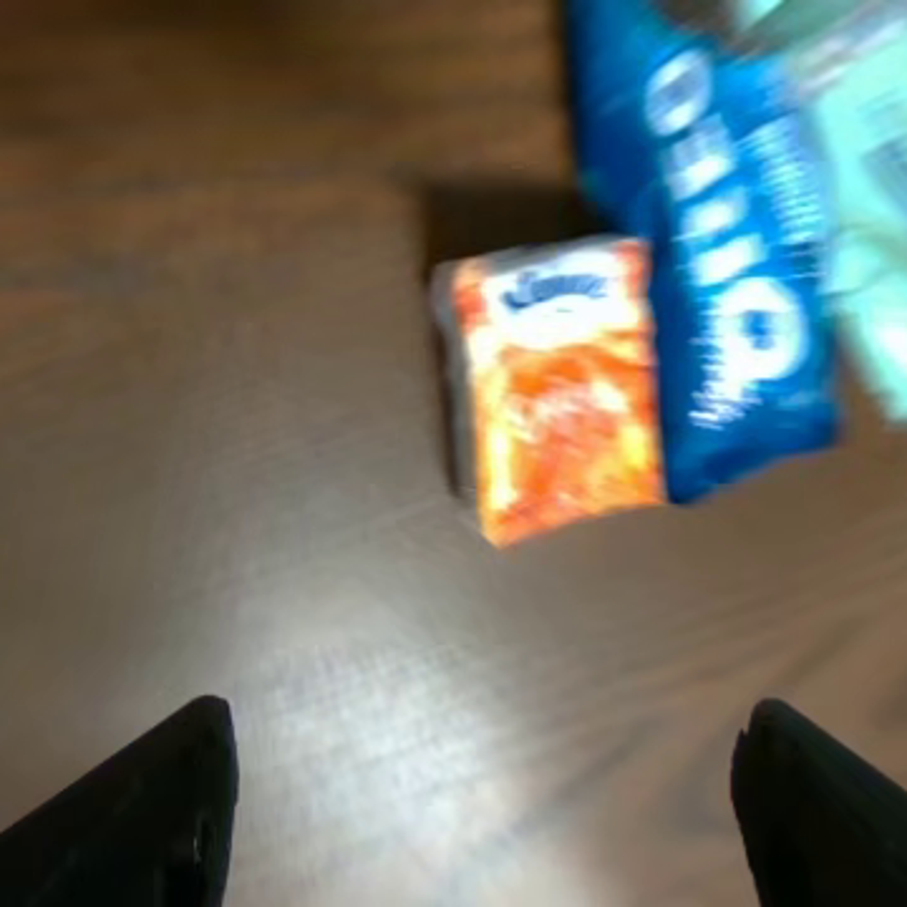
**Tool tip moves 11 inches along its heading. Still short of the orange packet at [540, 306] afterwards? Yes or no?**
no

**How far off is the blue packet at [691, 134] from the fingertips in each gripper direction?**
2.0 inches right, 2.2 inches up and 5.6 inches forward.

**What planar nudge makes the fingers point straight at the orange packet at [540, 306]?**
0.6 inches right and 0.7 inches up to line up with the orange packet at [540, 306].

